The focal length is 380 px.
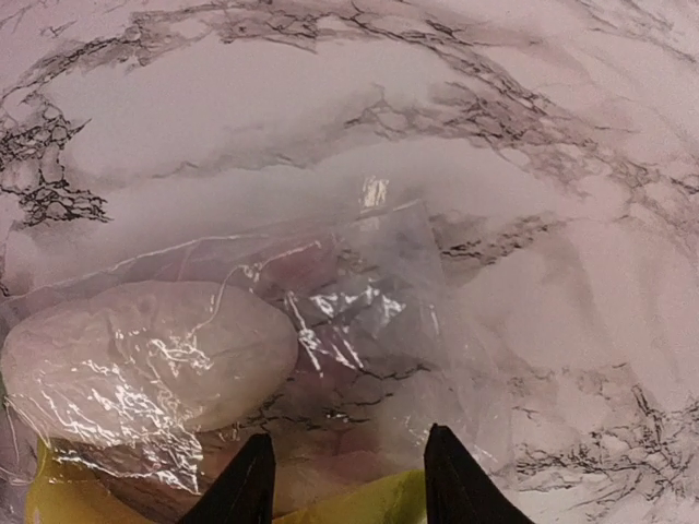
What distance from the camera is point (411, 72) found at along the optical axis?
150 millimetres

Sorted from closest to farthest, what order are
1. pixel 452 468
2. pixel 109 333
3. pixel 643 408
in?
1. pixel 452 468
2. pixel 109 333
3. pixel 643 408

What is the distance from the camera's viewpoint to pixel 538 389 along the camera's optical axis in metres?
0.134

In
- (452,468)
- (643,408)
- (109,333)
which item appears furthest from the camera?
(643,408)

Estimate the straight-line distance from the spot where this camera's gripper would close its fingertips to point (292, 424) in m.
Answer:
0.048

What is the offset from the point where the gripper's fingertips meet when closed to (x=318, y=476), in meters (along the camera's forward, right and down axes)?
(0.039, -0.011, 0.035)

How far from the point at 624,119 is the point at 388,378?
172 mm

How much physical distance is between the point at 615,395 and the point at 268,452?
0.150 meters

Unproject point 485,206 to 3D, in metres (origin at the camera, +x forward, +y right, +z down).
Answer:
(0.142, 0.058, -0.021)

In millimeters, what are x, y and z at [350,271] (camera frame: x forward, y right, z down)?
(141, 3, 4)

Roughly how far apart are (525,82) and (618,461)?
0.186 meters

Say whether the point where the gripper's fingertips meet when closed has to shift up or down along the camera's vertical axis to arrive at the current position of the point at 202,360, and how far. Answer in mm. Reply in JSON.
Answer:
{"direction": "up", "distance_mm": 19}

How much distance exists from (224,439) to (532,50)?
0.226 meters

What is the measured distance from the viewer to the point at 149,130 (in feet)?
0.496

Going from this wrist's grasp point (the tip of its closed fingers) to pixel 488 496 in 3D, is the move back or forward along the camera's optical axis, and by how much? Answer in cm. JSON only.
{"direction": "back", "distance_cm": 3.4}

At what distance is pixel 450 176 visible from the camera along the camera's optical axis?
0.473ft

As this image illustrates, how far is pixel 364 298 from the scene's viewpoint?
5.51 inches

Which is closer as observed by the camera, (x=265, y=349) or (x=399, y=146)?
(x=265, y=349)

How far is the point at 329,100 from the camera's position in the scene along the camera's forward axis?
5.88 inches

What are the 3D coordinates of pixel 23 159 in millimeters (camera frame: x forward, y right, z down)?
(153, -178, -56)

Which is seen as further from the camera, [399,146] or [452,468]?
[399,146]

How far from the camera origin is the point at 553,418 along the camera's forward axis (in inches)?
5.19

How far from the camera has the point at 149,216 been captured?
0.146m

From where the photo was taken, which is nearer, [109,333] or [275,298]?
[109,333]

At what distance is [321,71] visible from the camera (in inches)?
5.95

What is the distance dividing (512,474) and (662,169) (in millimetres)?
167

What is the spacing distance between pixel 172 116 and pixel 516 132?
0.154 m
